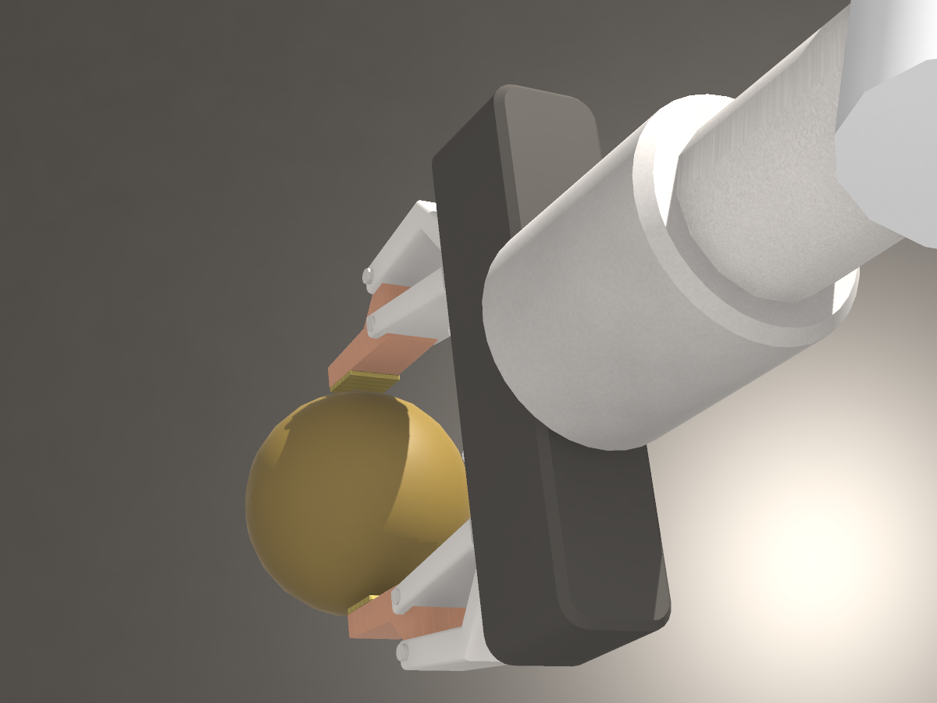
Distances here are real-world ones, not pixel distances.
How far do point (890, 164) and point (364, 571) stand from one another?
0.758 ft

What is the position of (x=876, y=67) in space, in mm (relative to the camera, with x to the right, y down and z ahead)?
(66, -46, 271)

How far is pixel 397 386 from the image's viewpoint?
1.746 metres

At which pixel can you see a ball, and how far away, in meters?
(353, 497), 0.466 meters

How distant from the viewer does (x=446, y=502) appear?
47.9cm

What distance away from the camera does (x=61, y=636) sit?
5.272 feet

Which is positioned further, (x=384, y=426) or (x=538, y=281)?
(x=384, y=426)

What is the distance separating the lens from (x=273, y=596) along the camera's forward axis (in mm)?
1627

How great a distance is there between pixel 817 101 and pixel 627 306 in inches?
2.44

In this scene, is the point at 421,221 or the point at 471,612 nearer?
the point at 471,612

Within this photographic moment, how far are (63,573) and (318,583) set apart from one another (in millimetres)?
1228

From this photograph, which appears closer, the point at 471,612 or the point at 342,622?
the point at 471,612

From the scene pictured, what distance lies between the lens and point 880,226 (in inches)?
12.34

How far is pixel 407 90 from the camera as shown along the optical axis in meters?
1.949

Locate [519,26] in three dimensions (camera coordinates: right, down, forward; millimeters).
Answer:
(61, -385, 1997)

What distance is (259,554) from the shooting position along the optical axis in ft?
1.597

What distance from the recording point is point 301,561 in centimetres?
47.2

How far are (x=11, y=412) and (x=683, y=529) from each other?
2.282ft
